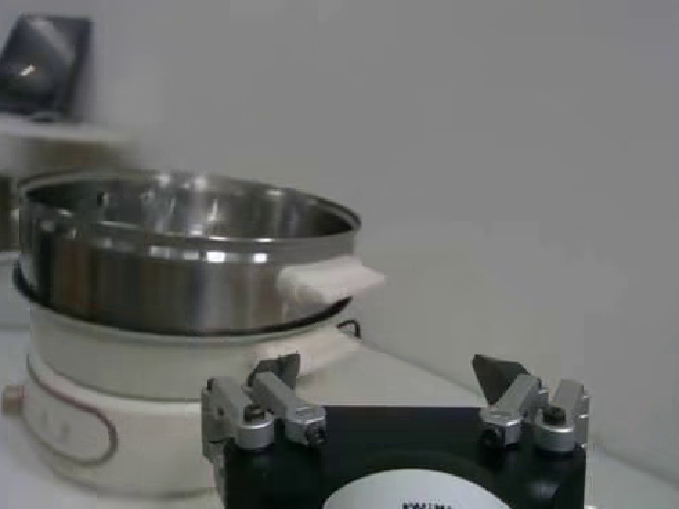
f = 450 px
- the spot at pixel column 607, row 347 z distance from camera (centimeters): 48
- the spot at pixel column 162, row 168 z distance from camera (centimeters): 102
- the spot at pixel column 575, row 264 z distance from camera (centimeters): 49
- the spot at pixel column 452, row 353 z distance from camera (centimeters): 61
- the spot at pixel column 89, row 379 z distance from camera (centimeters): 32
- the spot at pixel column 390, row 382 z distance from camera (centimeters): 57
